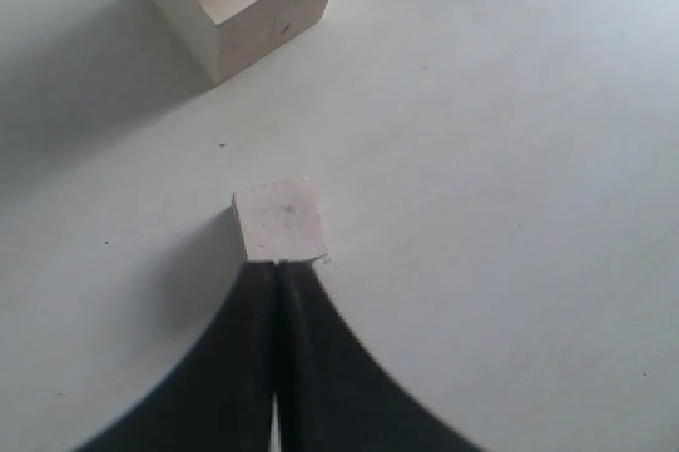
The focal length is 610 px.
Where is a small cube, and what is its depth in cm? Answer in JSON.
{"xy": [281, 220], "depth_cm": 29.8}
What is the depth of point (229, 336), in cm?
8.7
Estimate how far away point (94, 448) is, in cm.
6.1
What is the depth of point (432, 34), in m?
0.38
